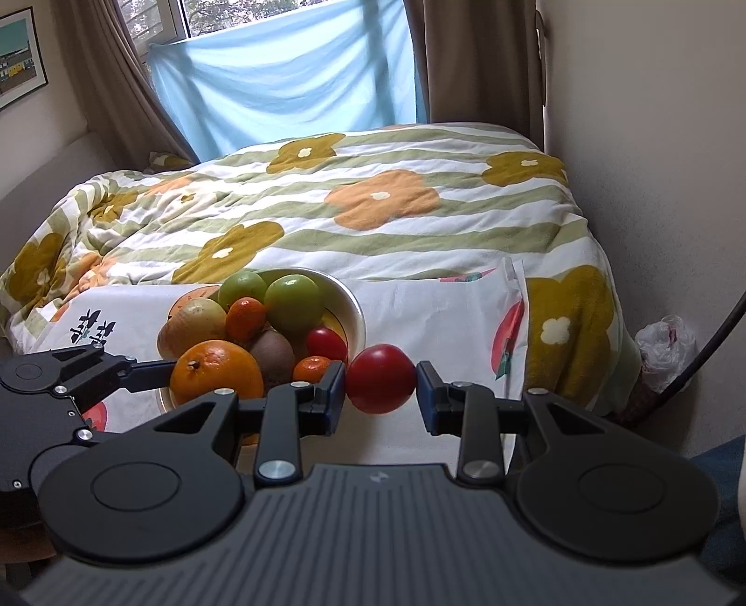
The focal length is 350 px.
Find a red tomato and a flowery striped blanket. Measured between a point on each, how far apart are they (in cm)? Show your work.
Red tomato: at (382, 377), depth: about 13.2 cm
Flowery striped blanket: at (423, 201), depth: about 80.9 cm
Offset in the image plane: about 26.2 cm
Depth offset = 80.9 - 13.2 = 67.7 cm
Distance = sqrt(offset in the image plane^2 + depth offset^2) = sqrt(26.2^2 + 67.7^2) = 72.6 cm
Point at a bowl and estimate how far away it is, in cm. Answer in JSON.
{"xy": [343, 314], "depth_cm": 31.0}
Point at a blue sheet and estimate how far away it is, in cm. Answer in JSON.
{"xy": [332, 66], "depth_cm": 130.8}
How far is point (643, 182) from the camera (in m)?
0.599
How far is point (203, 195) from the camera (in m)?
1.073
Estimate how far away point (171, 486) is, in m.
0.045
